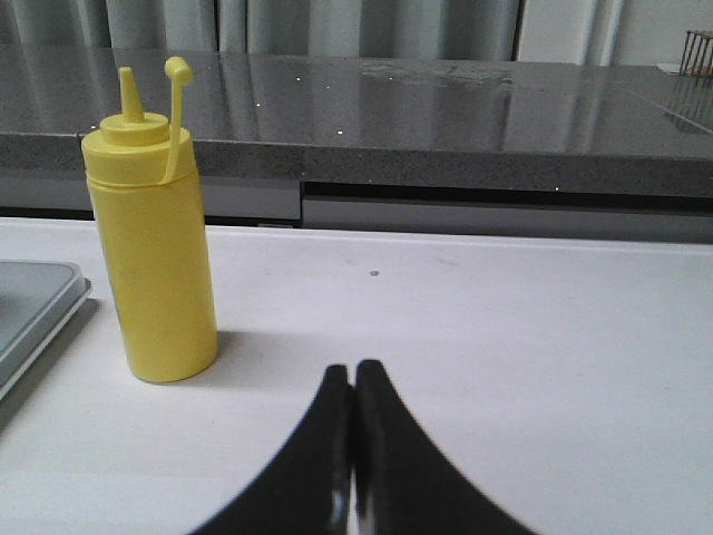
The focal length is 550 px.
Prompt: From this vantage point, how far off is the bottle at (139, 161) (inches)? Tell me briefly.
Response: 11.9 inches or so.

Prompt: Side offset from my fingertips to the bottle (inches)? Tell me briefly.
Response: Maybe 4.8 inches left.

